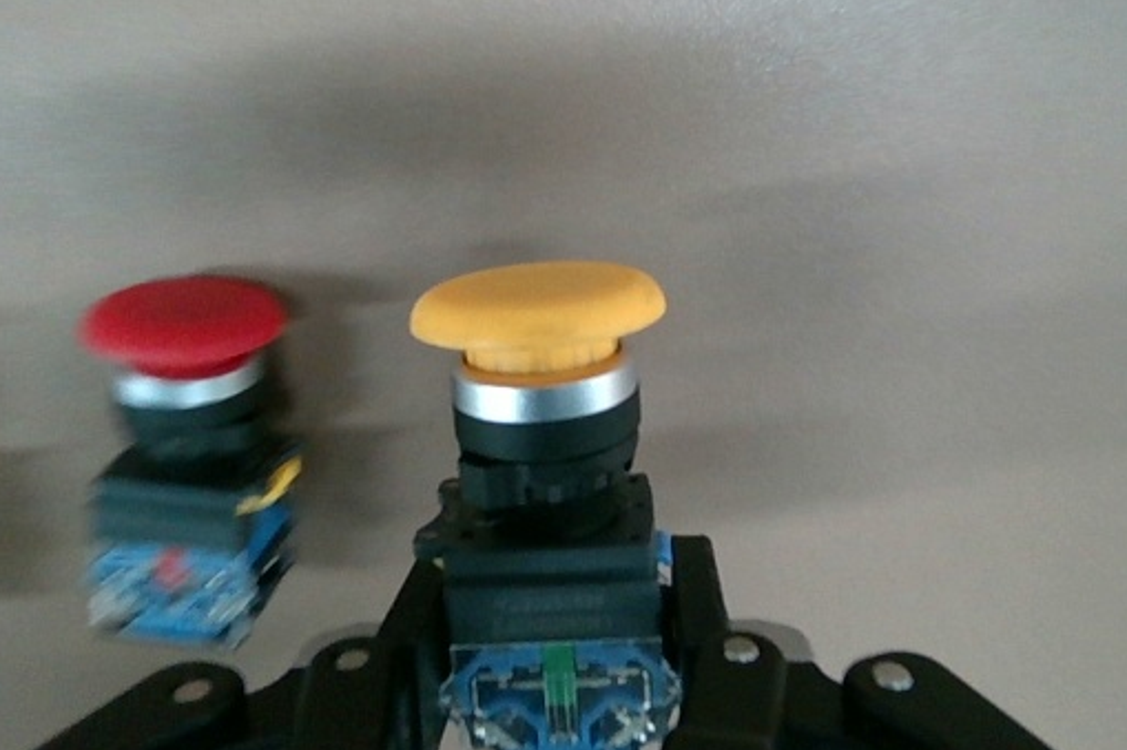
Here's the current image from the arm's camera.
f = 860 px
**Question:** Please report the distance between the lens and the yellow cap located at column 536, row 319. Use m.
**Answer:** Its depth is about 0.129 m.

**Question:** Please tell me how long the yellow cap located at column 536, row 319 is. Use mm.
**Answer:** Approximately 39 mm.

